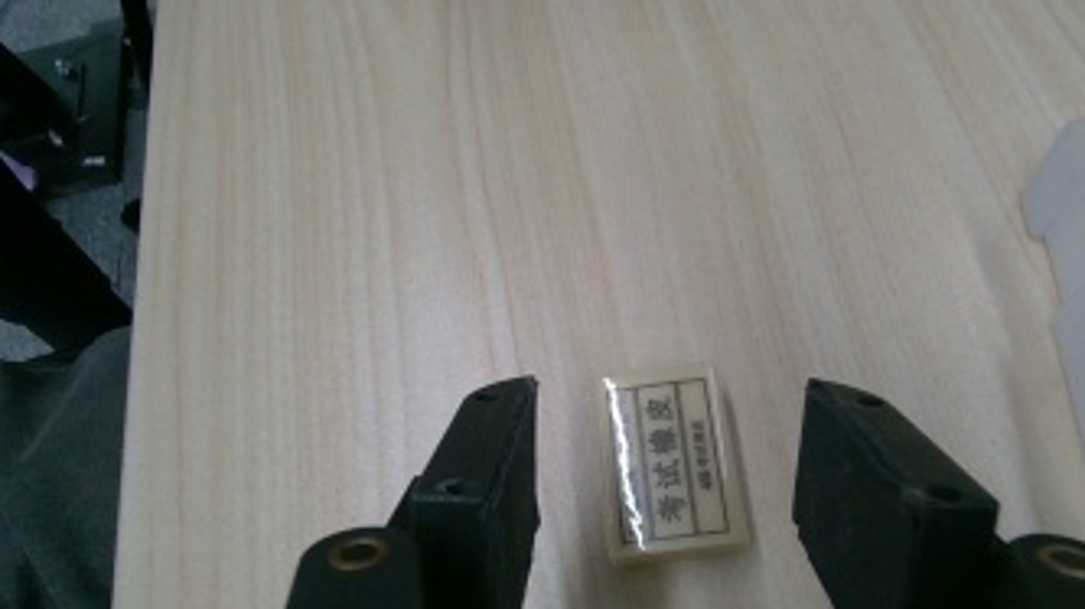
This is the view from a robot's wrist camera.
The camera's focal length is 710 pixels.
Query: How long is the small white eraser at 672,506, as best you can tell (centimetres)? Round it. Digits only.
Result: 3
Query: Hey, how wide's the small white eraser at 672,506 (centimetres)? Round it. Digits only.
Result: 2
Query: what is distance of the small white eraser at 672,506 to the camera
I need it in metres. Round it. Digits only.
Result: 0.12
